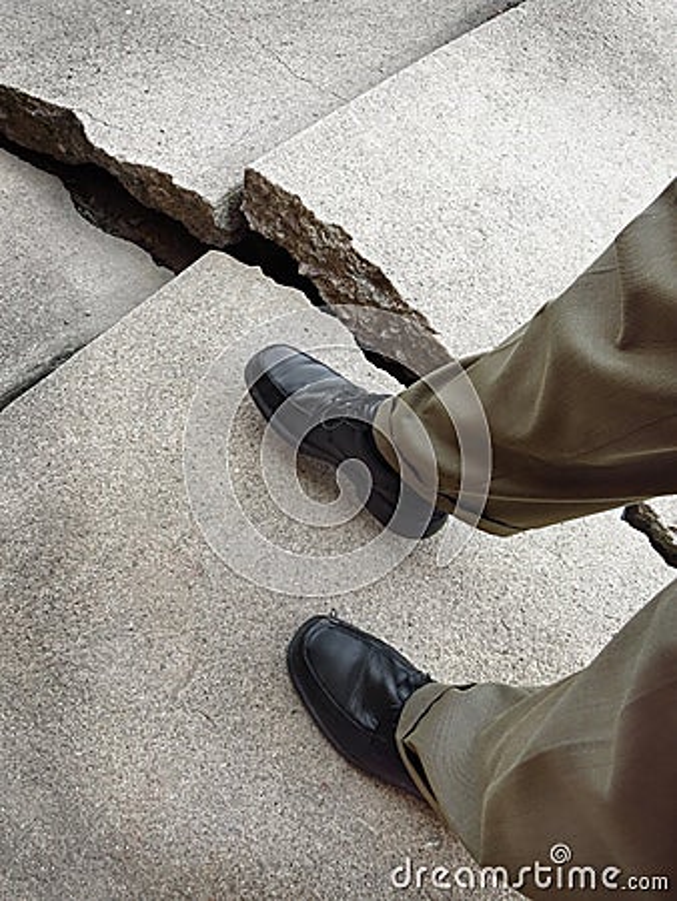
Can you tell how far the black leather shoe at (337, 431) is from the camera? (Unit: m) Roughly is fine. -> roughly 2.0 m
Can you tell how far point (247, 571) is from the camera? (Unit: m) Roughly is fine. -> roughly 1.9 m
Can you tell how far point (621, 59) is from the camera? (Unit: m) Roughly is fine. -> roughly 2.5 m
